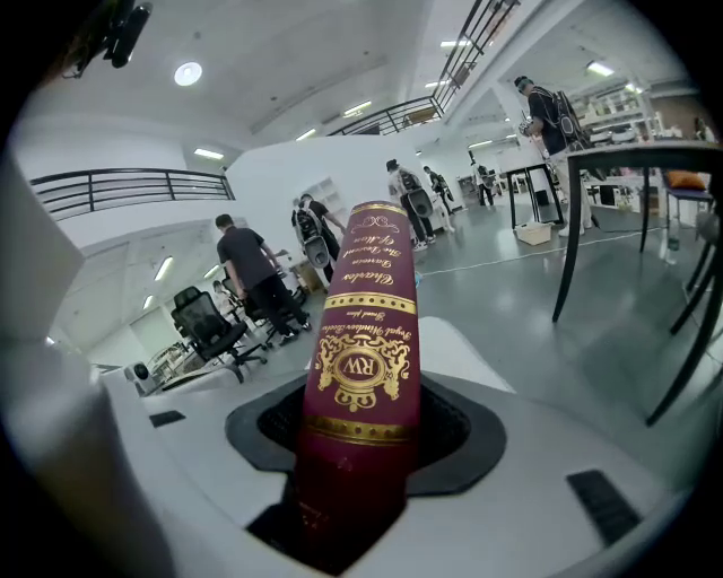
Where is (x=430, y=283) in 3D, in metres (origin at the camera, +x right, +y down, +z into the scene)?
(0.618, -0.030, 1.523)

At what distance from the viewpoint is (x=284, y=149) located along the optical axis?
2.743 m

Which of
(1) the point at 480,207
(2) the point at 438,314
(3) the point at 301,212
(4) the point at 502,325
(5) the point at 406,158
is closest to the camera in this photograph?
(4) the point at 502,325

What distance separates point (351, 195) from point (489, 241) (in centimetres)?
244.7

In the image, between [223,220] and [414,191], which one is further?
[414,191]

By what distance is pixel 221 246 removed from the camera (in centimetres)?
163.3

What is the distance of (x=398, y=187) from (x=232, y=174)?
391.7 centimetres

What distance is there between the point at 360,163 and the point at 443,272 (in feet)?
8.727

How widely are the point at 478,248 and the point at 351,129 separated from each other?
4872mm

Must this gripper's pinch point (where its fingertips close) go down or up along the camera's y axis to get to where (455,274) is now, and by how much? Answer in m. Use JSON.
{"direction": "up", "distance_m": 0.167}

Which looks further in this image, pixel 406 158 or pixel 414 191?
pixel 406 158

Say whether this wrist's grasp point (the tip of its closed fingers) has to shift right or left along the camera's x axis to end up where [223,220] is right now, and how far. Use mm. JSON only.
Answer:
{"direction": "left", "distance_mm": 1738}

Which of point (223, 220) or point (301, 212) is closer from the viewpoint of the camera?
point (223, 220)

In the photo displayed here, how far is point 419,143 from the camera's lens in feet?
12.651

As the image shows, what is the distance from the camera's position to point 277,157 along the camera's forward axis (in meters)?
2.810

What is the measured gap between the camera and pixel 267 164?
287.5 cm

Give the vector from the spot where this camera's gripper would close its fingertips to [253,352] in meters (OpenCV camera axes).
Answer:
(-1.490, 0.835, 1.880)

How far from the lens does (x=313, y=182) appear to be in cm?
293.7

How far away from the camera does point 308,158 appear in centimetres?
278.7

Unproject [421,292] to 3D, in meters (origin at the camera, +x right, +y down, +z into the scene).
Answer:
(0.506, 0.051, 1.455)

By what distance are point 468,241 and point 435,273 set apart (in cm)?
96.4

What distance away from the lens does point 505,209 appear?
2807 millimetres

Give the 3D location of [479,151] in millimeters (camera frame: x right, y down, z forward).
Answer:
(4757, -5606, 5125)

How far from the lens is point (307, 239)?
7.481ft

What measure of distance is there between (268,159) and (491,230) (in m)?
4.382

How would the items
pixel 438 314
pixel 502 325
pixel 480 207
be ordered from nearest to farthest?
pixel 502 325 < pixel 438 314 < pixel 480 207

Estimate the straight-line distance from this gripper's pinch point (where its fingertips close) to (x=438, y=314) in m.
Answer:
1.120
